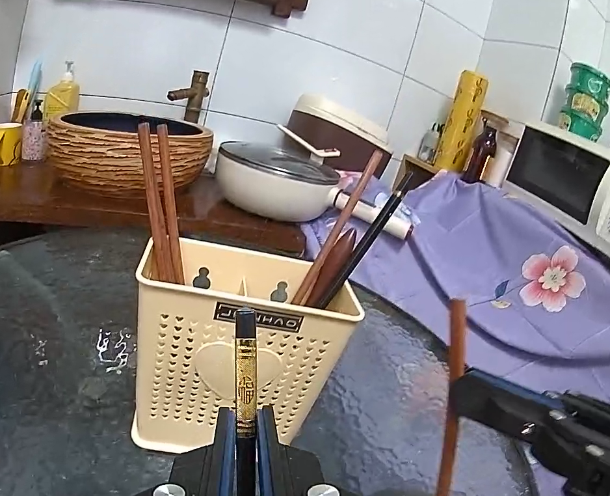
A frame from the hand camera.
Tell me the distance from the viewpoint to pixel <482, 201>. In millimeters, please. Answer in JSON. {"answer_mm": 1027}
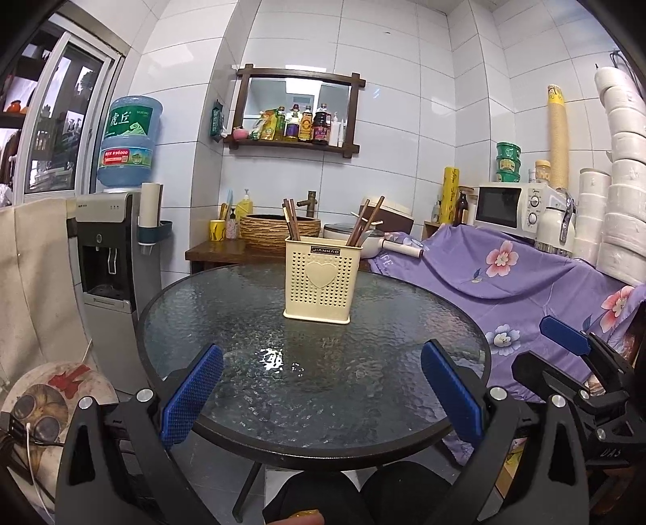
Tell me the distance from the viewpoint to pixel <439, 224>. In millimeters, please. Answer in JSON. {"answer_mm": 1389}
